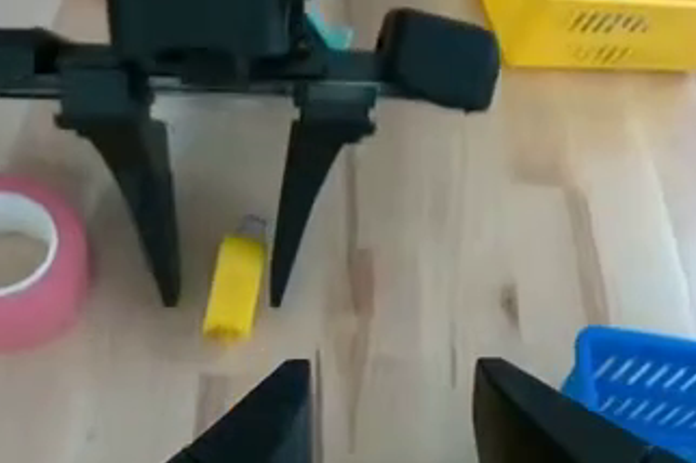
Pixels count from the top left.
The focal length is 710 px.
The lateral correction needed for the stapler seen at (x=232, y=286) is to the left.
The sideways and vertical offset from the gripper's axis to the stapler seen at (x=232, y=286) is 51 mm to the left and 39 mm down.
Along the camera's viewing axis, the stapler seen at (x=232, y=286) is 261 mm out.
